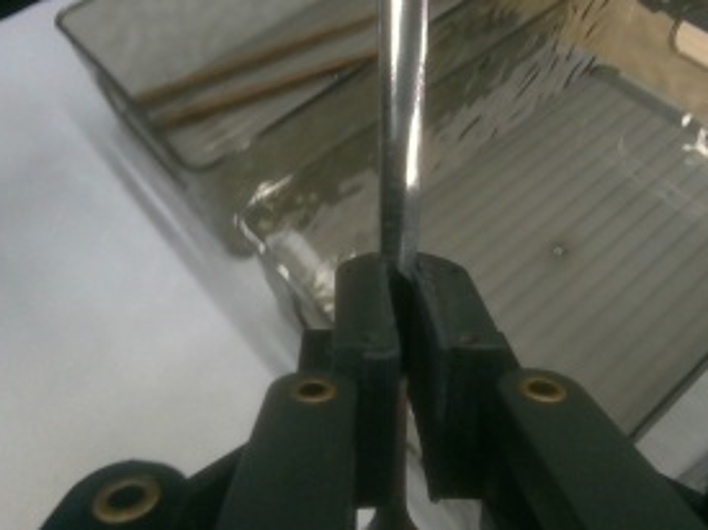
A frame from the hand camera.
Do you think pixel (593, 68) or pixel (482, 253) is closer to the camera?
pixel (482, 253)

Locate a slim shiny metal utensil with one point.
(402, 106)

